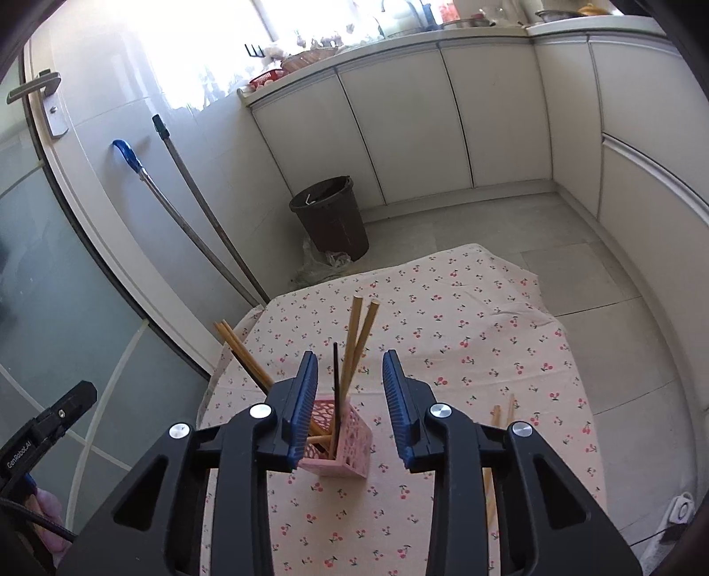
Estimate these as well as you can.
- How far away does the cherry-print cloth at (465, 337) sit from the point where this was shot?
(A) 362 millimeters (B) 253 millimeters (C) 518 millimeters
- (A) 362 millimeters
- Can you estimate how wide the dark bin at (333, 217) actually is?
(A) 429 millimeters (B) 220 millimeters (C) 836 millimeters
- (B) 220 millimeters
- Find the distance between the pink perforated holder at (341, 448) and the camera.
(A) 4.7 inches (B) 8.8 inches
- (B) 8.8 inches
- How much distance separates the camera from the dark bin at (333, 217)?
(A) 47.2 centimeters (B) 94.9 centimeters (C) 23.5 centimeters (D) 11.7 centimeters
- (B) 94.9 centimeters
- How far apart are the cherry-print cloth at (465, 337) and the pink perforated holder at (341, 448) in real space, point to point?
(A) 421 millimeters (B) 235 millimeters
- (B) 235 millimeters
